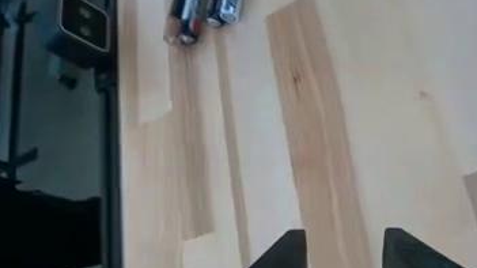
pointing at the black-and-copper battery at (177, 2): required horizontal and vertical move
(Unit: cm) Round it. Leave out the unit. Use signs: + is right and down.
(-10, -6)
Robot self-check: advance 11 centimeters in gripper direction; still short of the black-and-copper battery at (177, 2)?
Yes.
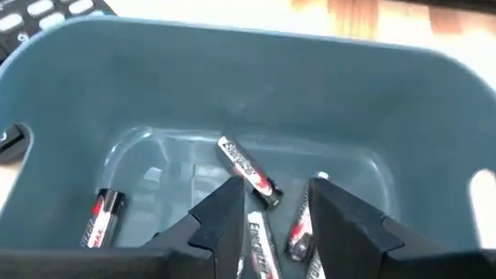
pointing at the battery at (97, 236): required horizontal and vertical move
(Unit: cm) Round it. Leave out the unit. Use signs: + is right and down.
(-9, 4)
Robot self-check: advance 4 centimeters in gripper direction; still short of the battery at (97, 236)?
No.
